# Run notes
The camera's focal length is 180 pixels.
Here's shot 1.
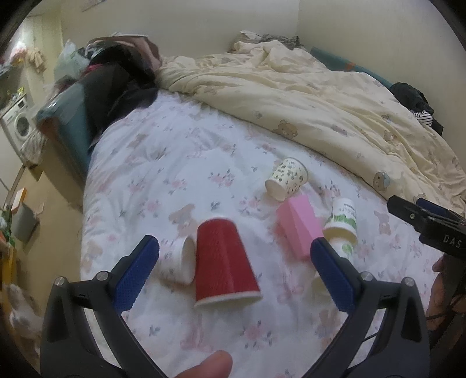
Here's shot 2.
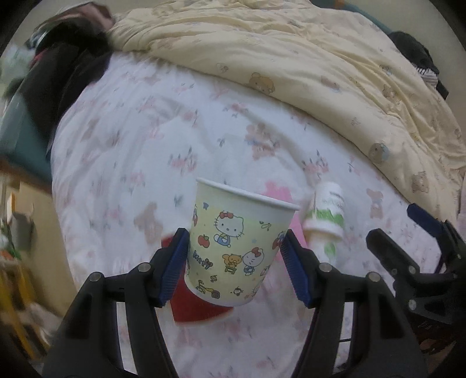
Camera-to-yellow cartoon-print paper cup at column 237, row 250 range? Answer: 8.5 cm
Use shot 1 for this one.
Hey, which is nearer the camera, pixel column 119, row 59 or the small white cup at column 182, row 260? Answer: the small white cup at column 182, row 260
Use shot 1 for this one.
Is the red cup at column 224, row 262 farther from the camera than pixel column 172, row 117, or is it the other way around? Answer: pixel column 172, row 117
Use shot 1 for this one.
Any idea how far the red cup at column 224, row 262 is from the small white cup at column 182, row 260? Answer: 5.3 cm
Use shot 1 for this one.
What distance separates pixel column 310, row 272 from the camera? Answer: 25.2 cm
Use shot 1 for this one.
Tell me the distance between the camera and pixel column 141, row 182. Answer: 35.1 cm
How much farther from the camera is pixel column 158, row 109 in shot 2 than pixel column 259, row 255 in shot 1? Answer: 6.3 cm
